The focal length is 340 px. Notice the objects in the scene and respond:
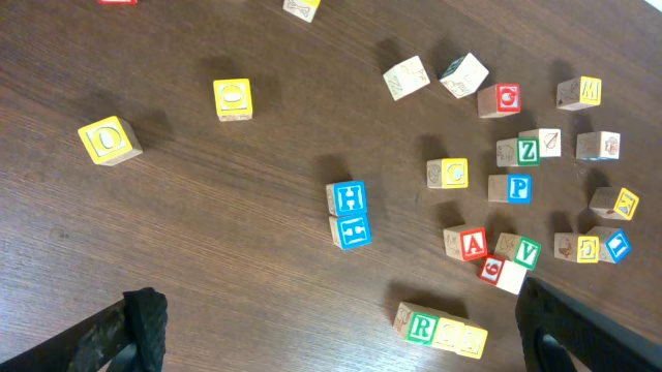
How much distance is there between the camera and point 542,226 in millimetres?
406

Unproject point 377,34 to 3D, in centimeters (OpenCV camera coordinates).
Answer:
(4.8, -16.1, 35.4)

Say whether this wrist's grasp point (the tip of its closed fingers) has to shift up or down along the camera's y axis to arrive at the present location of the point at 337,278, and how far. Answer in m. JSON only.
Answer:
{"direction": "down", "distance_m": 0.060}

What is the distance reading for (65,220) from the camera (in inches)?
11.21

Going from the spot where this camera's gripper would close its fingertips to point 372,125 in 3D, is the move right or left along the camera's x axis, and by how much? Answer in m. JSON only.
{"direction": "right", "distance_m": 0.044}

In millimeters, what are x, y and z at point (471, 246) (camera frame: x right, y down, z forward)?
(144, 62, 347)

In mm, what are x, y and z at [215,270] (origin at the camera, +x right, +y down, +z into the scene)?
(-109, 79, 315)

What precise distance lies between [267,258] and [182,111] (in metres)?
0.160

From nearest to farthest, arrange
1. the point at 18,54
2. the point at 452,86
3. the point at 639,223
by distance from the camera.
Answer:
the point at 18,54 < the point at 452,86 < the point at 639,223

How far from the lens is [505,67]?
0.393m

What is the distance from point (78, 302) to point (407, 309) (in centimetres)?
30.4

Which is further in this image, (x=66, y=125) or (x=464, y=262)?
(x=464, y=262)

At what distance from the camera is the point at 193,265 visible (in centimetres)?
31.0

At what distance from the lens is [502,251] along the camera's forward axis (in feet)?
1.240

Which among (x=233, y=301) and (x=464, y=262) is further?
(x=464, y=262)

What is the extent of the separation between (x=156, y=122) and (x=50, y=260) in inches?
5.79

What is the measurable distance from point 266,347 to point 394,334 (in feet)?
0.445

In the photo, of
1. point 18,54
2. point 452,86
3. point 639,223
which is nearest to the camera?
point 18,54

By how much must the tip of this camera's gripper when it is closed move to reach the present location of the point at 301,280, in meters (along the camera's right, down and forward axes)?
(-0.029, 0.060, 0.240)

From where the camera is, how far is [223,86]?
288 millimetres

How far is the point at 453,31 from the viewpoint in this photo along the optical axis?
0.377 m

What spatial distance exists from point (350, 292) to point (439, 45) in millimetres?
286

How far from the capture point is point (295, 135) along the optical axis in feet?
1.094

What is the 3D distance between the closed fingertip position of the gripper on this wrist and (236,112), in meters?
0.235

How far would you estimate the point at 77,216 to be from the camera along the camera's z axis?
0.287m

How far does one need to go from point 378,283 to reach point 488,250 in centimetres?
14.0
